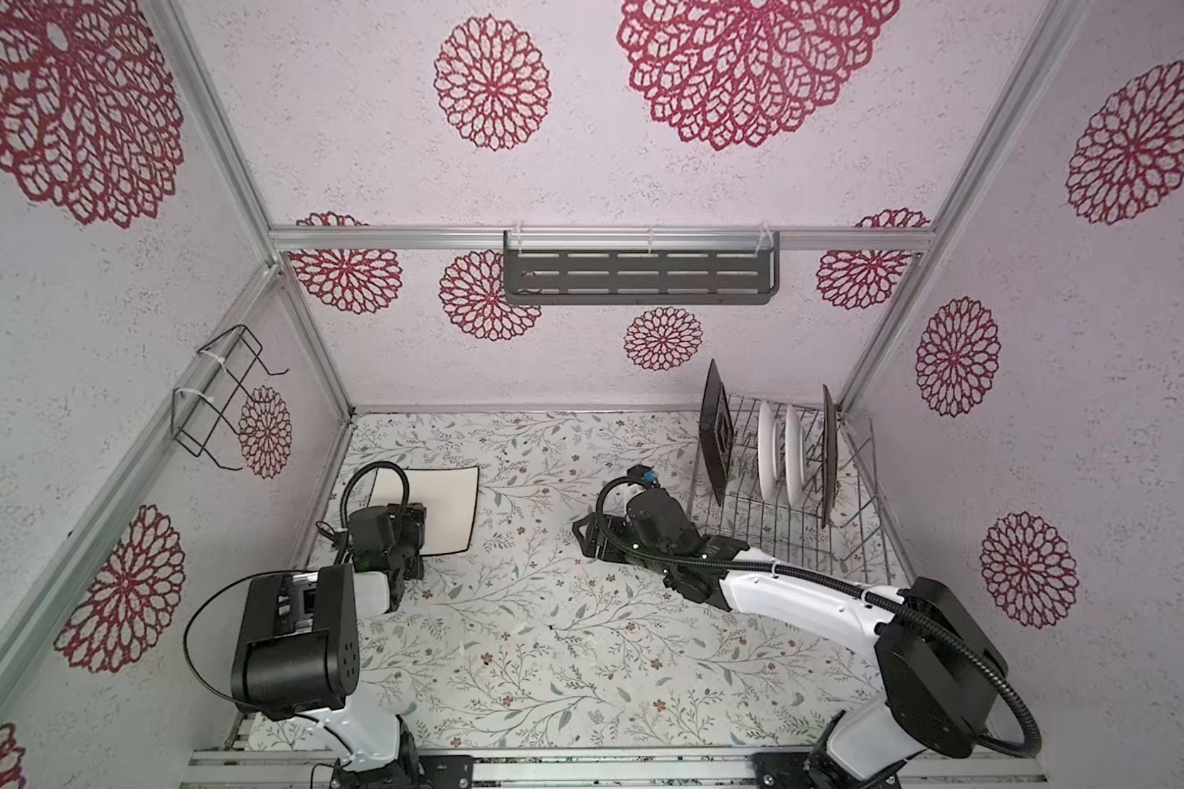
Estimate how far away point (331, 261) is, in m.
0.988
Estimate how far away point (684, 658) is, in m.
0.880
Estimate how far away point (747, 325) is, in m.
1.119
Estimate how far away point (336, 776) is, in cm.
75.5
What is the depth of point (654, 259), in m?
0.954
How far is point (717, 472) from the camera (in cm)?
98.5
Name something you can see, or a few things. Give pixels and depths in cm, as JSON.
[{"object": "black square floral plate", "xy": [716, 427], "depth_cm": 93.3}, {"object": "white round plate", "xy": [768, 432], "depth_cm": 98.2}, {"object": "wire dish rack", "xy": [806, 485], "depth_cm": 101.3}, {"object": "round plate red rim", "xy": [795, 434], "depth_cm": 98.2}, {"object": "black square plate yellow rim", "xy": [830, 428], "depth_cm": 93.1}]
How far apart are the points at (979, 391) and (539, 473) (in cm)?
80.1
